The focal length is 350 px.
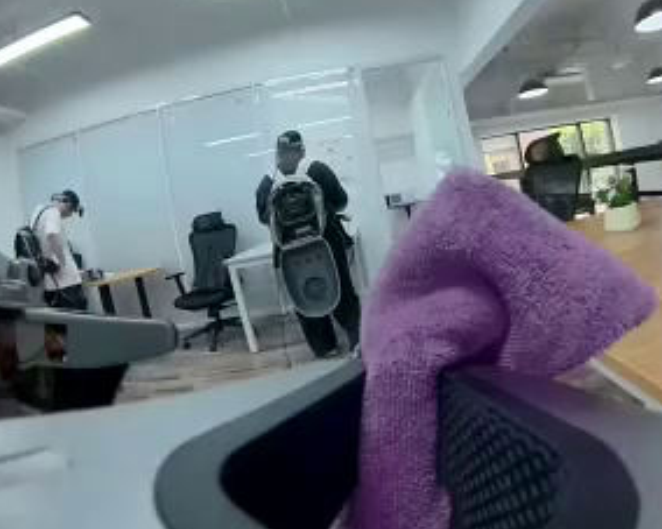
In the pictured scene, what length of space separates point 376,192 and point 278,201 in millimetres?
1697

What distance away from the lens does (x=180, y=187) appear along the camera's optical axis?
3.69 m

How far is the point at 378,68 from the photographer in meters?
3.33

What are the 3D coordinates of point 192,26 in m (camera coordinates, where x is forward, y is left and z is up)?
(3.369, 1.696, 2.567)

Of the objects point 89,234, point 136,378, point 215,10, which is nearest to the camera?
point 136,378

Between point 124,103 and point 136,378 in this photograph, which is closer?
point 136,378

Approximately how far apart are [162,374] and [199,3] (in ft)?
12.22

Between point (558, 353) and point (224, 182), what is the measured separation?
151.31 inches

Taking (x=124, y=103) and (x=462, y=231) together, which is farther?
(x=124, y=103)

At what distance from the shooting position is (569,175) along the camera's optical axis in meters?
1.53

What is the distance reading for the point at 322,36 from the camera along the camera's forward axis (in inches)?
128.66

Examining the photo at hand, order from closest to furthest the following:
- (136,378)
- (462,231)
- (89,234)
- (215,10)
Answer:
(462,231) < (136,378) < (215,10) < (89,234)

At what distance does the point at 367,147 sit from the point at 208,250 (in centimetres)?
187.0

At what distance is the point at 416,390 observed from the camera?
96 millimetres

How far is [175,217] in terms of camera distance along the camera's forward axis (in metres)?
3.75

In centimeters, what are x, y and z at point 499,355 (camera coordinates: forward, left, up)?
(9.5, -4.7, -2.8)

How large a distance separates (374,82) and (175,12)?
247.5cm

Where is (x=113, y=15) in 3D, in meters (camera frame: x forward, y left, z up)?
(3.255, 2.714, 2.699)

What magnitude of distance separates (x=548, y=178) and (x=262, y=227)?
277.6 cm

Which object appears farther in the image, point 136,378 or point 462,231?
point 136,378

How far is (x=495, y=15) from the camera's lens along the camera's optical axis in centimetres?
212.8

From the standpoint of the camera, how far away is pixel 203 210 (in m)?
3.71

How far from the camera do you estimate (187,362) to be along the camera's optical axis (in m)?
2.94
